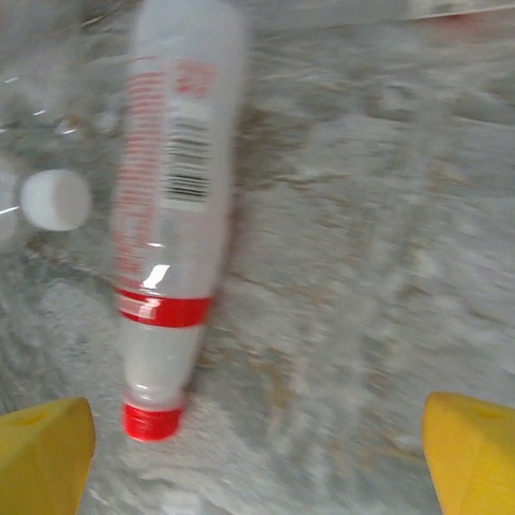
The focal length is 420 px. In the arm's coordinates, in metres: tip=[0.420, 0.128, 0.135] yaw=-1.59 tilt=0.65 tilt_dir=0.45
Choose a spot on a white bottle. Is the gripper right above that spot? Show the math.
White bottle: at (172, 215)
Where the gripper would land: (336, 360)
Offset right in the picture ≈ -0.058 m
Offset up in the picture ≈ 0.066 m
Picture right, in the arm's axes = (cos(yaw), sin(yaw)) = (cos(-1.59), sin(-1.59)) = (-0.019, -1.000)
Picture up, in the arm's axes = (-sin(yaw), cos(yaw)) = (1.000, -0.019)
Move = offset right * picture right + offset up * picture up = -0.058 * (-0.019, -1.000) + 0.066 * (1.000, -0.019) = (0.067, 0.057) m
New position = tip + move = (0.420, 0.128) + (0.067, 0.057) = (0.487, 0.185) m
Distance to move = sqrt(0.067^2 + 0.057^2) = 0.088 m
Lined up (within 0.02 m)? 0.088 >= 0.02, so no
